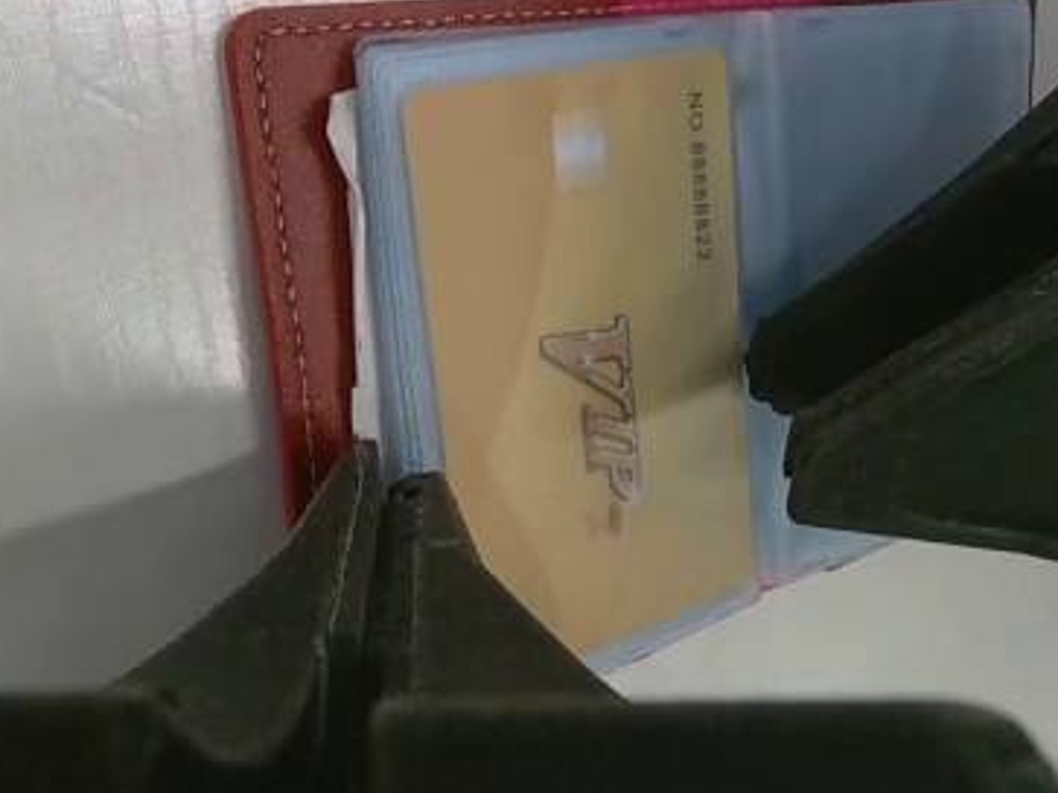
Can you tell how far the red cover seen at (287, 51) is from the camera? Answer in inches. 5.5 in.
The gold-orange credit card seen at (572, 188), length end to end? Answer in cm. 8.4 cm.
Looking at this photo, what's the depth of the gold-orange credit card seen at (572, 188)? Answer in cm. 15.5 cm.
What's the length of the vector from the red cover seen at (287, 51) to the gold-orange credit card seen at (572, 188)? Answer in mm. 42 mm.
